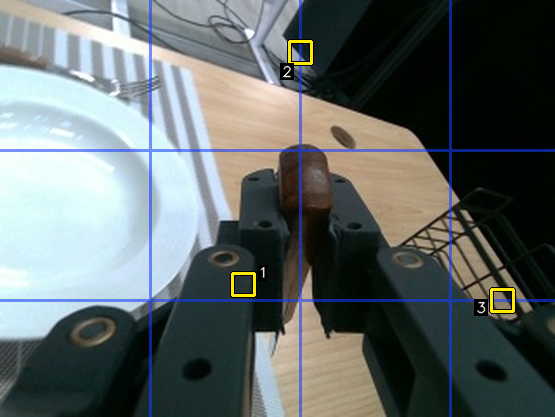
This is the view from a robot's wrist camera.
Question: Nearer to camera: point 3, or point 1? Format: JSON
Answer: {"estimate": "point 1"}

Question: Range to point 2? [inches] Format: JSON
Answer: {"estimate_in": 83.9}

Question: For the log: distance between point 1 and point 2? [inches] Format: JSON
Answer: {"estimate_in": 88.7}

